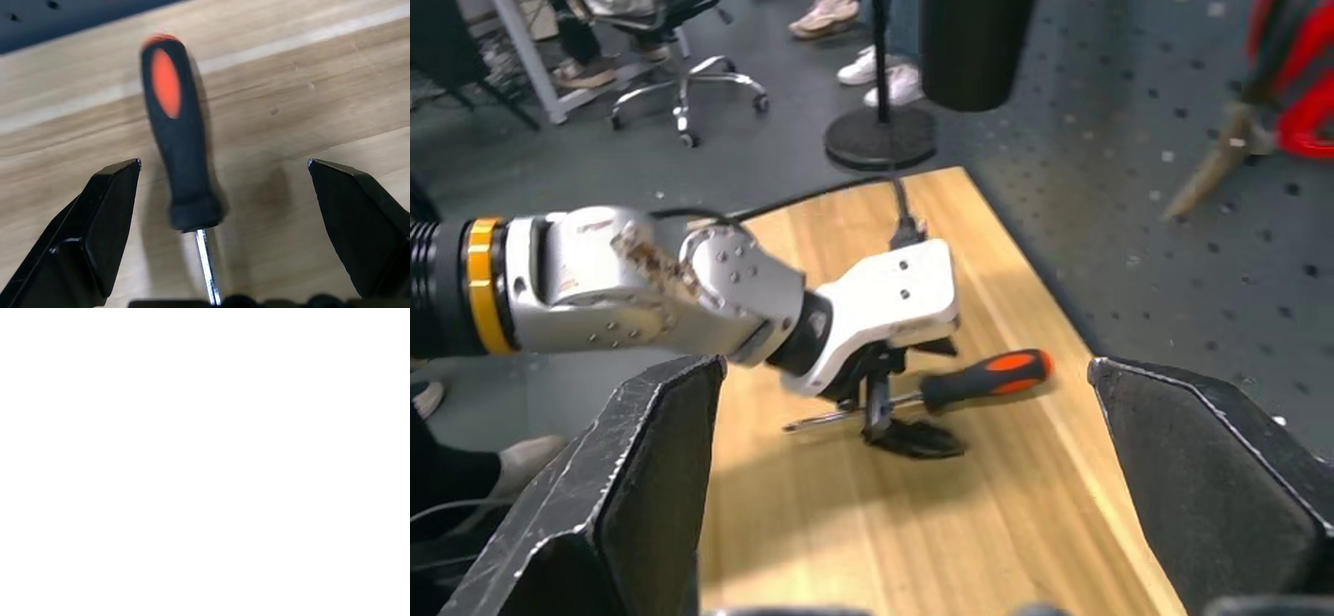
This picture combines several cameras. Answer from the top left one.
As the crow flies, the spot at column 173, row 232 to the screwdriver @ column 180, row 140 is 4.5 centimeters.
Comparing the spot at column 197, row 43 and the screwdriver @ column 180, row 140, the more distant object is the spot at column 197, row 43.
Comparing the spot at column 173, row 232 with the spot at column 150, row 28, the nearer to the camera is the spot at column 173, row 232.
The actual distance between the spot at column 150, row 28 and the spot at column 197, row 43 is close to 3.0 centimeters.
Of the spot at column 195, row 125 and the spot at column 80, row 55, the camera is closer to the spot at column 195, row 125.
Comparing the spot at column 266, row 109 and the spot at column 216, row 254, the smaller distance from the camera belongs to the spot at column 216, row 254.
